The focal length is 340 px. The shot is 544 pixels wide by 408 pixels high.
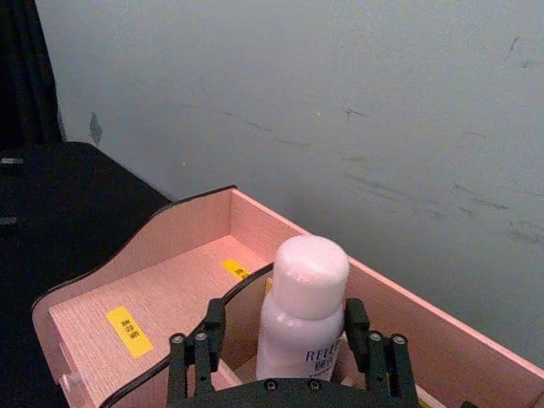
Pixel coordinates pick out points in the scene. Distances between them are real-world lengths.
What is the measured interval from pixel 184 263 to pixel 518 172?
10.85 inches

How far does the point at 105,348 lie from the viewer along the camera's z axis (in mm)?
223

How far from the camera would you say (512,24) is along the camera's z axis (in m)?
0.21

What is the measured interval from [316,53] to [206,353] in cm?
27.6

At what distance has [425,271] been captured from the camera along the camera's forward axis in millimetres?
305

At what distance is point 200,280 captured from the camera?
292 mm

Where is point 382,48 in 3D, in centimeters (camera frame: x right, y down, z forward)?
(9.0, -12.6, 26.8)

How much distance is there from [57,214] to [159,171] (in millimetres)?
172

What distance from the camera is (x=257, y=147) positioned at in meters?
0.40

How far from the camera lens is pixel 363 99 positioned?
0.29m

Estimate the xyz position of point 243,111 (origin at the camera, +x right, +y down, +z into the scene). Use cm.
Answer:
(-3.2, -11.1, 40.1)

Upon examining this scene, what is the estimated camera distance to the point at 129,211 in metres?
0.54

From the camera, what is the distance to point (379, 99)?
0.28m

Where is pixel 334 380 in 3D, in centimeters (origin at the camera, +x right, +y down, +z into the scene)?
(4.1, 11.2, 21.2)

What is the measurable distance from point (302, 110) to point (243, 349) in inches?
9.10

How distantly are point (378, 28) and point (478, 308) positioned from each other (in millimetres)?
247

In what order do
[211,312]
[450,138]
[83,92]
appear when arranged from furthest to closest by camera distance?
[83,92], [450,138], [211,312]

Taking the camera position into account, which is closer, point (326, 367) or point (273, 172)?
point (326, 367)

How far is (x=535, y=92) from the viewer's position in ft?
0.70

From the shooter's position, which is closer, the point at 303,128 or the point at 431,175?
the point at 431,175

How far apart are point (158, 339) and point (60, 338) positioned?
0.07 m

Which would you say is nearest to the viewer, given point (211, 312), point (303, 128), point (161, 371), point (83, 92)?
point (211, 312)
